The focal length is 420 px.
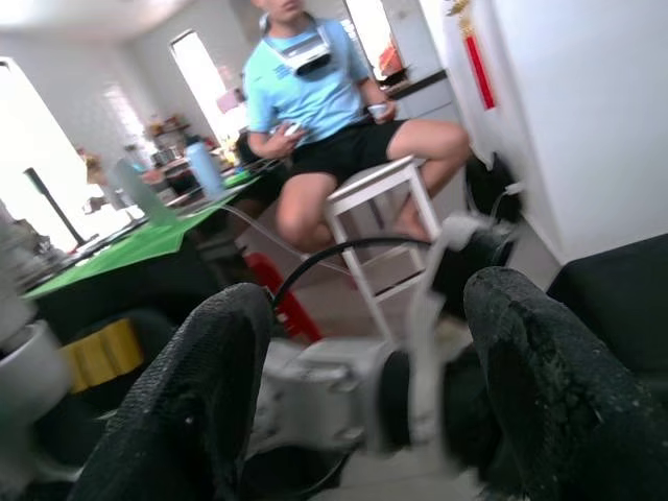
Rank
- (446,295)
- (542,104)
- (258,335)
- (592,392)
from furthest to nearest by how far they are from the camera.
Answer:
(542,104) → (446,295) → (258,335) → (592,392)

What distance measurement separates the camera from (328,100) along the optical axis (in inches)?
50.32

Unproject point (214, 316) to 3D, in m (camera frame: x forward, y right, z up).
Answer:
(0.077, -0.021, -0.013)

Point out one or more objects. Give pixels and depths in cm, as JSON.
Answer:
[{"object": "person", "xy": [314, 114], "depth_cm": 129.6}]

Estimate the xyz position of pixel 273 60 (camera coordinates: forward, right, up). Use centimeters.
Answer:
(125.0, -16.9, 55.4)

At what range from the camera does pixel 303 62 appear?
1226mm

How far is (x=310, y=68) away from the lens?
1248 mm

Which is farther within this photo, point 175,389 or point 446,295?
point 446,295

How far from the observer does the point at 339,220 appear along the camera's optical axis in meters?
1.26

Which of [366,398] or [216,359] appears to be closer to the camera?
[216,359]

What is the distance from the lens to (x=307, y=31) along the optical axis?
120.2cm

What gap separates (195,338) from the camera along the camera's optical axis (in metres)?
0.07

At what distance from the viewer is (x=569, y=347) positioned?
0.211 ft

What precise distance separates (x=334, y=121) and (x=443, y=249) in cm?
118.4

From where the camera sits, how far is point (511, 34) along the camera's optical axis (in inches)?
37.69

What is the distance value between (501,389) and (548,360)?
17mm

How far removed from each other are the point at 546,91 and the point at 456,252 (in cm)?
99.1
